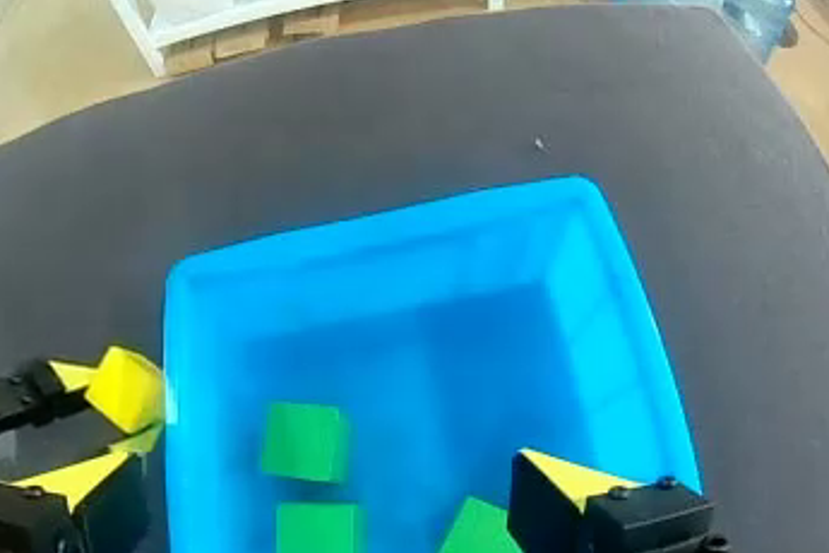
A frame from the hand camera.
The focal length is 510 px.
In a left-right mirrored copy of the photo, which side of the green cube seen at (481, 551) is the stray cube seen at (306, 448) on, right or left?
=> Right.
To keep a tool well away from the stray cube seen at (306, 448), on which side of the green cube seen at (481, 551) should it wait, right or left in the image?
=> Right.
In a NumPy image array indexed as img[row, col] with row 0 at the top, is the row index of the green cube seen at (481, 551) larger than that of the stray cube seen at (306, 448)?
=> Yes.
If the photo is revealed on screen with an upward wipe, which of the green cube seen at (481, 551) or the stray cube seen at (306, 448) shows up first?
=> The green cube.
